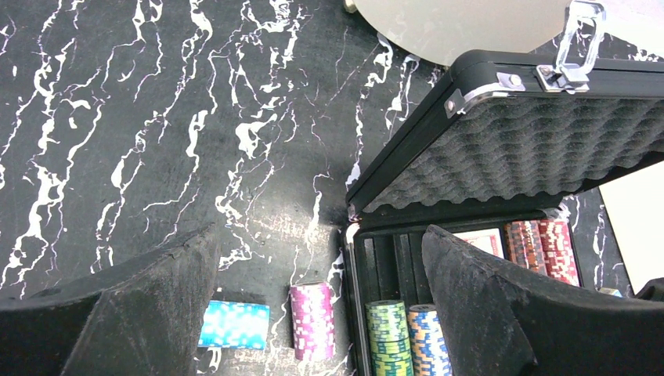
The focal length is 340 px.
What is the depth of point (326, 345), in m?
0.311
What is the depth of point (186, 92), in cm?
35.4
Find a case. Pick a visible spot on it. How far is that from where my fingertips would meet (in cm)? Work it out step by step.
Where the fingertips would meet: pixel (320, 231), depth ≈ 14.9 cm
Case: pixel (528, 128), depth ≈ 23.5 cm
Forward = object depth - fingertip depth = 23.5 - 14.9 = 8.6 cm
Right of the fingertips ≈ 14.4 cm
Down from the fingertips ≈ -6.1 cm
Distance = √(forward² + right² + down²) = √(8.6² + 14.4² + (-6.1)²) = 17.8 cm
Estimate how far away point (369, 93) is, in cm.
41.3
